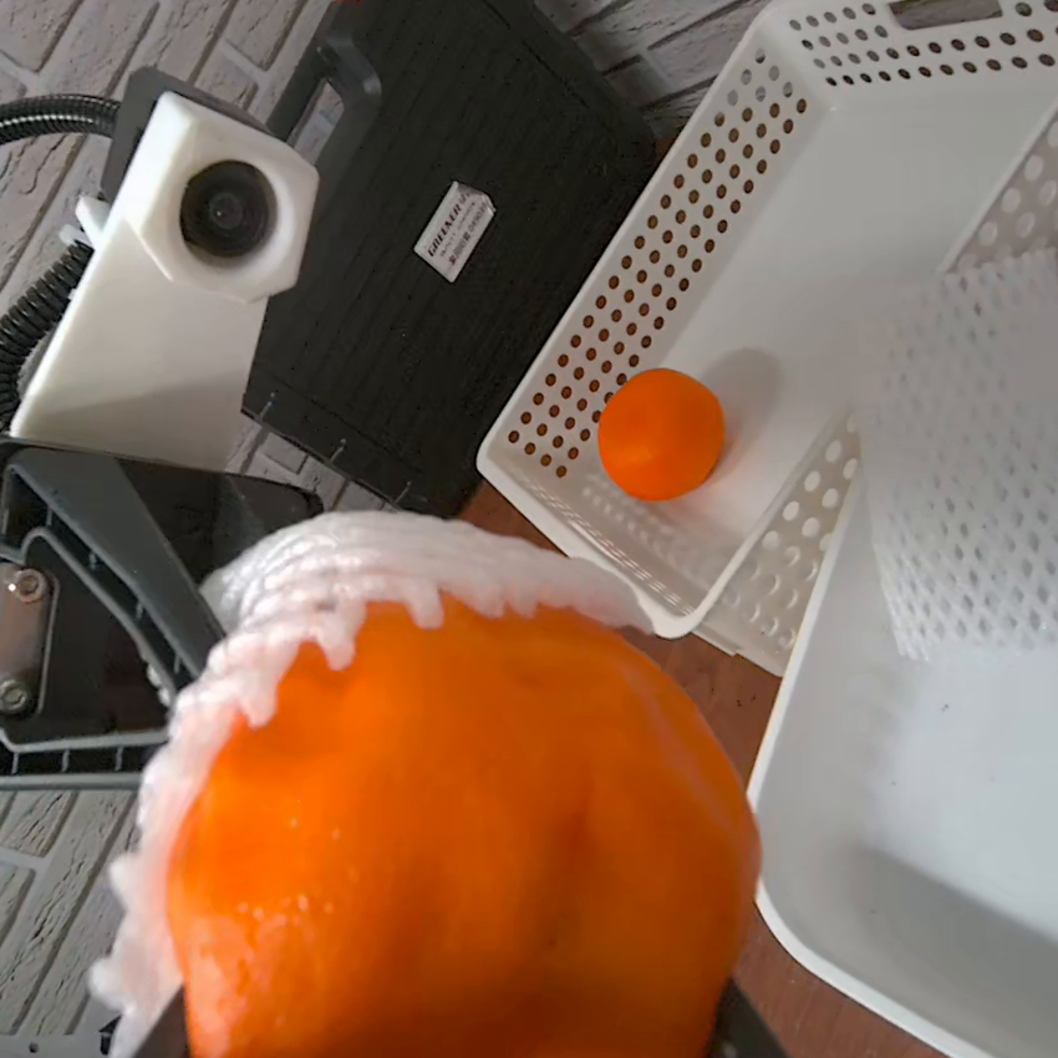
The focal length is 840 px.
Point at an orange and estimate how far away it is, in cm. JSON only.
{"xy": [456, 898], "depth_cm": 7.3}
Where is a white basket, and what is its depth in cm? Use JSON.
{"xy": [860, 95], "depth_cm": 52.8}
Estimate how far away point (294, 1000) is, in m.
0.070
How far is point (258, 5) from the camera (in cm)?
70.2
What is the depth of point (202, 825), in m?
0.078
